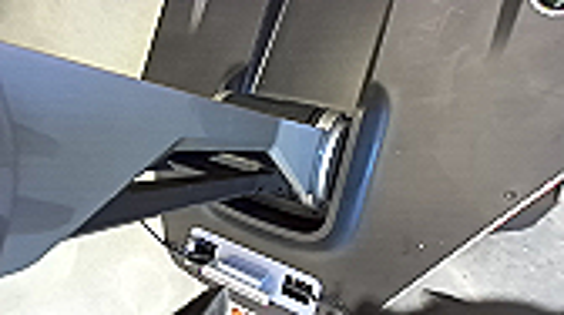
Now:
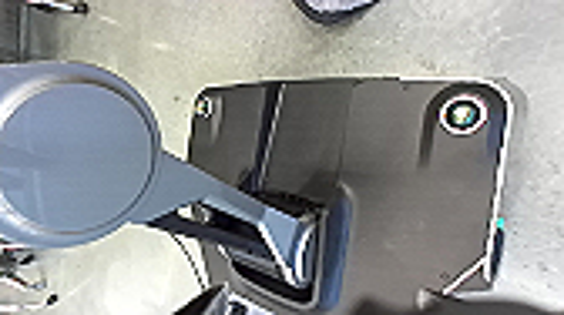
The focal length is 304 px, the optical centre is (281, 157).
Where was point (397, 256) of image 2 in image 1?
[446, 171]
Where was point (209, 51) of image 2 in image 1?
out of view
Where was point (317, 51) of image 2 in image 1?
out of view
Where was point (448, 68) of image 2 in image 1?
out of view
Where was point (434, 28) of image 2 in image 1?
out of view
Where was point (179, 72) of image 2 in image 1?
out of view
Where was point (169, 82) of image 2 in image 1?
out of view
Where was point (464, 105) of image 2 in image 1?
out of view
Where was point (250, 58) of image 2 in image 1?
out of view
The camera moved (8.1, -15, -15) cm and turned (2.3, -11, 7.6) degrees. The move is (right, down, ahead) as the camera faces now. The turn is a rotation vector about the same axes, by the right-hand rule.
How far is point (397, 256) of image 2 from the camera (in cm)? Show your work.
Same point in image 1: (446, 171)
Lens distortion: small
With the camera's turn undone = (446, 171) rotated by (-2.3, 11, -7.6) degrees = (533, 157)
Disparity in x = 533 − 397 = 136 px
Pixels from centre = 533 − 281 = 252 px
Depth = (focal length × move right − pixels from centre × move ahead) / disparity = (304 × 8.1 − 252 × (-15)) / 136 = (2462.4 − (-3780)) / 136 = 6242.4 / 136 = 45.9 cm
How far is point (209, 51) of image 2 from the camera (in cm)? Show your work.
Same point in image 1: out of view, so can't triangulate
Depth by eye ≈ 110.3 cm
